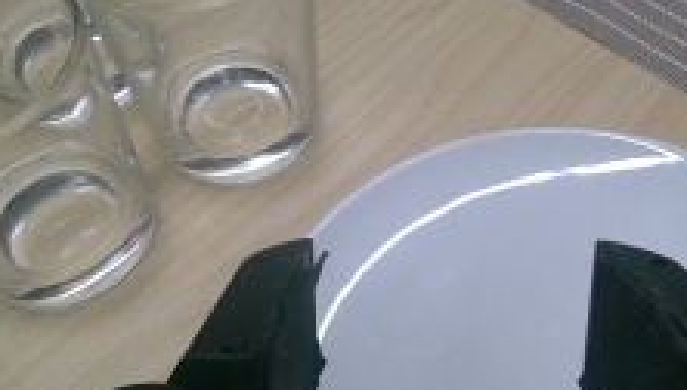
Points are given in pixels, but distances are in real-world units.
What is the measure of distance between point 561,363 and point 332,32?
0.176 meters

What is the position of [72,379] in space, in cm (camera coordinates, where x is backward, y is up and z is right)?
(-21.8, -5.9, -8.6)

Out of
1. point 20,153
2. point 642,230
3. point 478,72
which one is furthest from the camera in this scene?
point 478,72

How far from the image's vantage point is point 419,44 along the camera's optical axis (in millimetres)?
299

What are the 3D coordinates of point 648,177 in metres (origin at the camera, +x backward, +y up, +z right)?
(-0.228, 0.006, 0.106)

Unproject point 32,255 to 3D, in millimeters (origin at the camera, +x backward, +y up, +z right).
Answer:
(-204, -18, -91)

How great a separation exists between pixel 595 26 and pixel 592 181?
10.0 centimetres

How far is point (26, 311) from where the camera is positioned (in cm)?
23.2

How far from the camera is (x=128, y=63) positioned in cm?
21.3

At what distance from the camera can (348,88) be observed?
0.286 metres

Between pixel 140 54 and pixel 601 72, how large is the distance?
0.185 metres

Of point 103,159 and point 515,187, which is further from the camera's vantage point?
point 515,187

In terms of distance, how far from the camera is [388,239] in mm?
223

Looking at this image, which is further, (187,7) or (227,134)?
(227,134)

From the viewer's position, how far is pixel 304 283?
0.097 meters

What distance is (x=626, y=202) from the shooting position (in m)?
0.229

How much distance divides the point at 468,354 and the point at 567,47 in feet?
0.504

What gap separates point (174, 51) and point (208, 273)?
0.253 feet

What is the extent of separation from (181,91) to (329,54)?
0.316 feet

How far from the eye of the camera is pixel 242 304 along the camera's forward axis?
8.7 cm

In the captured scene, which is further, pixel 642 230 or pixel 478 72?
pixel 478 72

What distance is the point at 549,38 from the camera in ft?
0.973

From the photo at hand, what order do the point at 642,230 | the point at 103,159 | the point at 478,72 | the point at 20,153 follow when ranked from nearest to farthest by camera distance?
the point at 20,153
the point at 103,159
the point at 642,230
the point at 478,72
